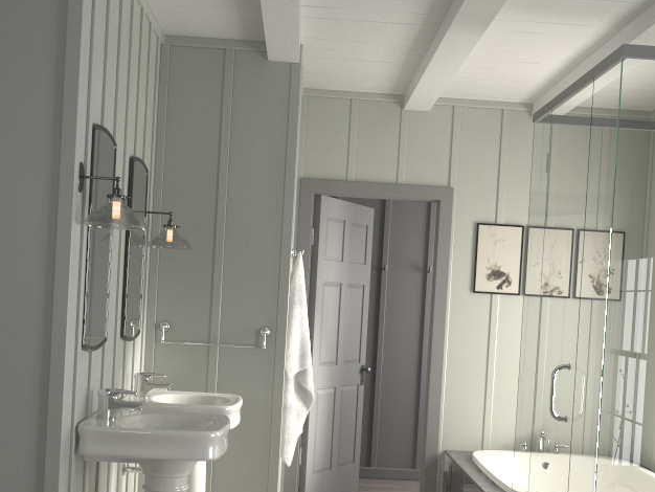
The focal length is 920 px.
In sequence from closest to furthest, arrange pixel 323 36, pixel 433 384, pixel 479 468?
1. pixel 323 36
2. pixel 479 468
3. pixel 433 384

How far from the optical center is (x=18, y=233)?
129 inches

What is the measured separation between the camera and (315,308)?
20.0ft

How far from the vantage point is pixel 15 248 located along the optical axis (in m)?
3.26

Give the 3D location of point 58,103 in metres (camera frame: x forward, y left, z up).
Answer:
(3.29, 0.94, 0.50)

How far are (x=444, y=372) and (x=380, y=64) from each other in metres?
2.03

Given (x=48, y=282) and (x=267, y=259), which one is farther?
(x=267, y=259)

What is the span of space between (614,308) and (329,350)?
326 centimetres

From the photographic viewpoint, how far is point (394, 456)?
7.32m

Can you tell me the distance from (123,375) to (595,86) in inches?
96.9

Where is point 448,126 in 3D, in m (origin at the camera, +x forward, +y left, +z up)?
(6.16, -0.80, 0.78)

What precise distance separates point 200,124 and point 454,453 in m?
2.64

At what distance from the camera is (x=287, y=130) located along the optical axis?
5090 mm

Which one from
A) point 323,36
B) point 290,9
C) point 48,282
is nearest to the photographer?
point 48,282

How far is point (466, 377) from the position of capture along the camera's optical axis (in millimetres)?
6069

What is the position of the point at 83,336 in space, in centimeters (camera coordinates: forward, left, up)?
(345, 91, -34)

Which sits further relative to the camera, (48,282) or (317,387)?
(317,387)

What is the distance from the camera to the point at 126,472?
4563 millimetres

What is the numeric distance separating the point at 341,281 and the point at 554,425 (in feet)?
9.34

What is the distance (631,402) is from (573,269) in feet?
2.09

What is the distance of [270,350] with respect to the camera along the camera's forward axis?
5024mm

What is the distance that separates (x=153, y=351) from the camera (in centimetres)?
499

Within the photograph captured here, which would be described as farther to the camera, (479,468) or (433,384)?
(433,384)
